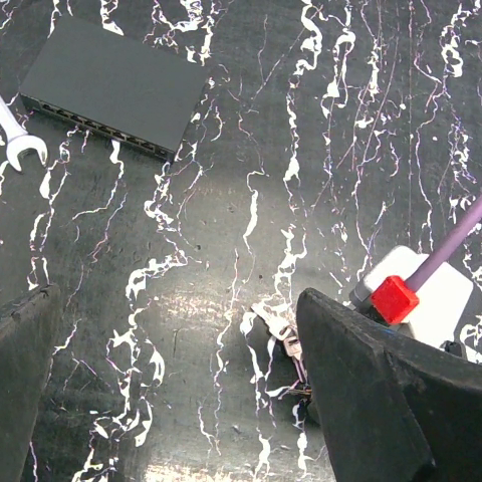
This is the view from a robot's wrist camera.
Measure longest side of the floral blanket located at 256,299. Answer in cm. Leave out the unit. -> No floral blanket visible.
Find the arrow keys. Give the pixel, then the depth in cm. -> Not in view.
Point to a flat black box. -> 112,85
